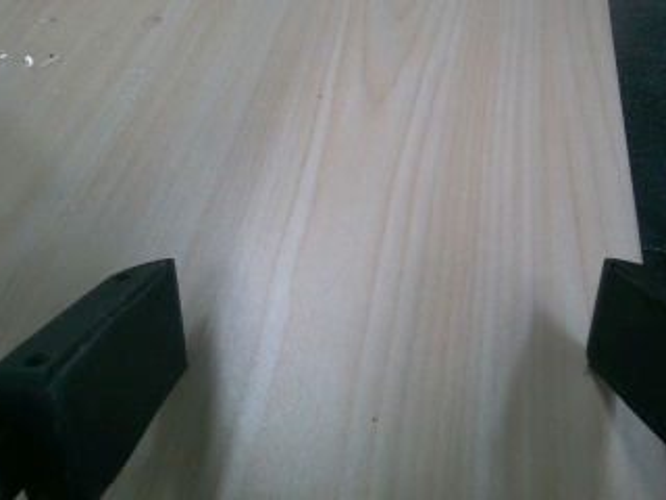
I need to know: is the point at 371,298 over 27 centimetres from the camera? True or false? False.
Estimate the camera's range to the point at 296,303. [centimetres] 10.8 centimetres.
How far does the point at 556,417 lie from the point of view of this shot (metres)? 0.097 metres.
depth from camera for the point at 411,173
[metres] 0.126 metres.
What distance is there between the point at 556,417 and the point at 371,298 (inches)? 1.9 inches.
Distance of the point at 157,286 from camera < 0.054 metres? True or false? False.
